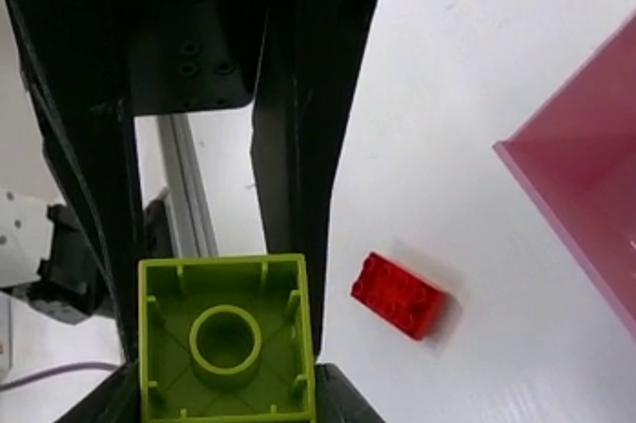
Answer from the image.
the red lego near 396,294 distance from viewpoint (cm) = 42
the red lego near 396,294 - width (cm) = 3
